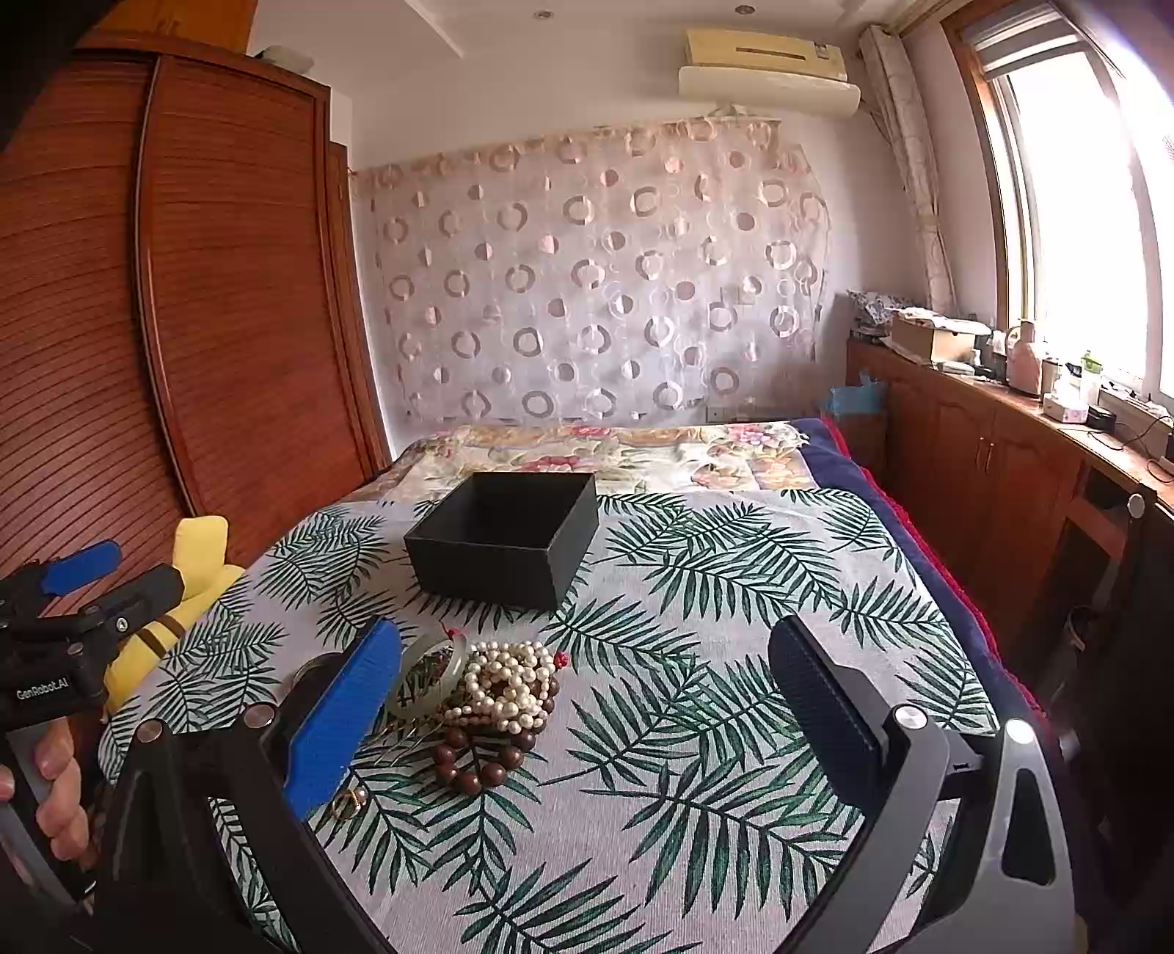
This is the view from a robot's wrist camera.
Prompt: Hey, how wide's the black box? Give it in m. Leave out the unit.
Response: 0.156

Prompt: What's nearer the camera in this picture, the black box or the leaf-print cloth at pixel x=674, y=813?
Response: leaf-print cloth

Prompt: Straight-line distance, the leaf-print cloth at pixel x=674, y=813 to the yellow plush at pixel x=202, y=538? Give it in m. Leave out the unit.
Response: 0.766

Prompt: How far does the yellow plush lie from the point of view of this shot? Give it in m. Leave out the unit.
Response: 0.540

